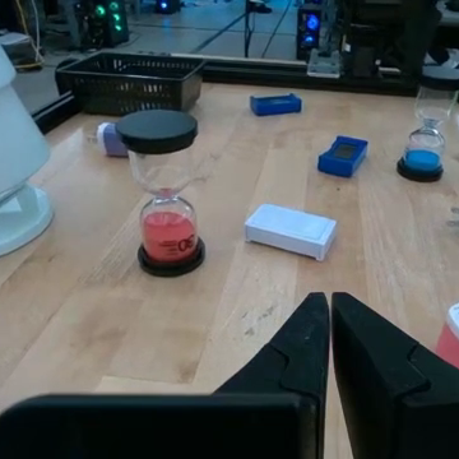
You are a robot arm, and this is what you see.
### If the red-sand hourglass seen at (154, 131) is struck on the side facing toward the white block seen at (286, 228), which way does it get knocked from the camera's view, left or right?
Left

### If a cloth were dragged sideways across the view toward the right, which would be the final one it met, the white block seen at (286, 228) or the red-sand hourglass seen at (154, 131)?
The white block

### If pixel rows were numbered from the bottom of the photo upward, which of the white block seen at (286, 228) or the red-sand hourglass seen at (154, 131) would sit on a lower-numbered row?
The white block

